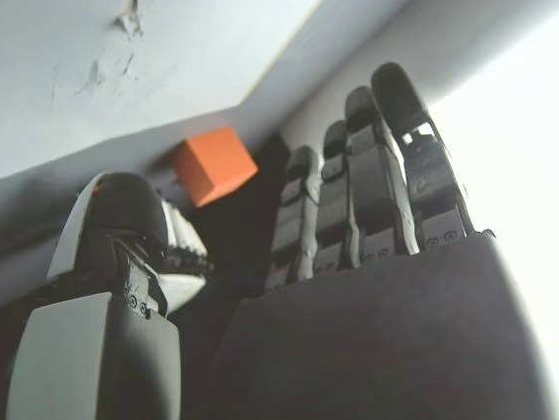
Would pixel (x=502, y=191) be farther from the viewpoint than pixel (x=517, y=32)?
Yes.
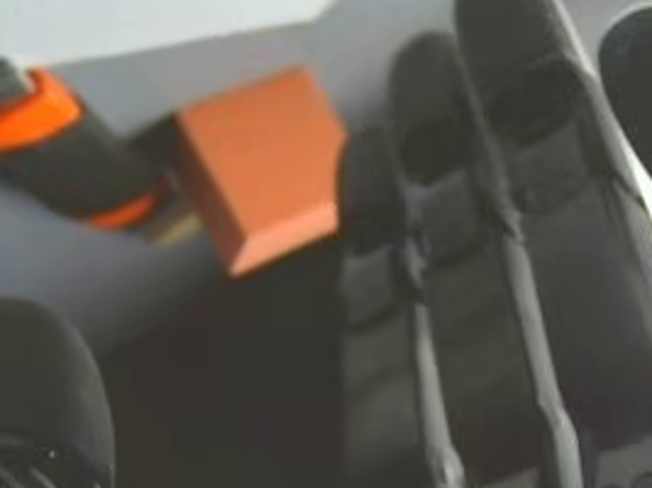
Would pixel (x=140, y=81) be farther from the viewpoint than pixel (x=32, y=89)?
Yes.
